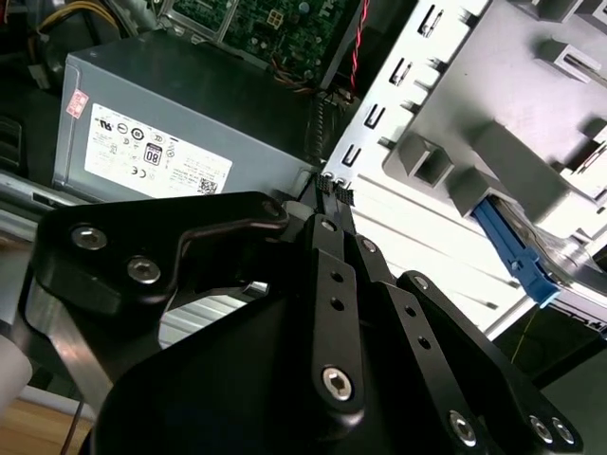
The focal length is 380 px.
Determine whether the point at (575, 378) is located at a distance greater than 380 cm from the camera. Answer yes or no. no
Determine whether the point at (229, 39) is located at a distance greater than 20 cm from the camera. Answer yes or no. yes
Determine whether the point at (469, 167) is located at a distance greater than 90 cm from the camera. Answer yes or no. no
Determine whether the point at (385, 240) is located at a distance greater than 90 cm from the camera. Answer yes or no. no
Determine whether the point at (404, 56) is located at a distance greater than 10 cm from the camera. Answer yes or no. yes
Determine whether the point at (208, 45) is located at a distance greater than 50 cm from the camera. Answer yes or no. no
